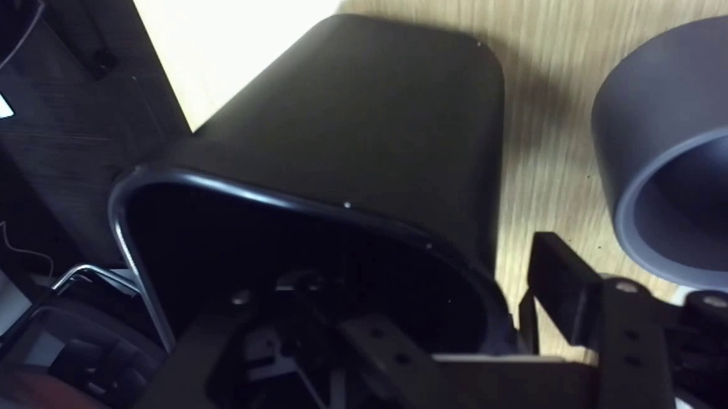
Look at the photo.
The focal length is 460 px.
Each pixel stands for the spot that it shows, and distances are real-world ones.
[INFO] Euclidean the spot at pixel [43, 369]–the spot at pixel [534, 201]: 1.63 meters
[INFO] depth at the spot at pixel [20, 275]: 2.47 meters
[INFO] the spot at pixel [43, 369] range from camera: 1.40 meters
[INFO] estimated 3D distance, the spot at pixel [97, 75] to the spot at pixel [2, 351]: 0.85 meters
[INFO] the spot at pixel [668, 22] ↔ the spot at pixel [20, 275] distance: 3.05 meters
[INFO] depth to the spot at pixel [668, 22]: 0.21 meters
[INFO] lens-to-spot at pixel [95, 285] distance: 1.48 meters
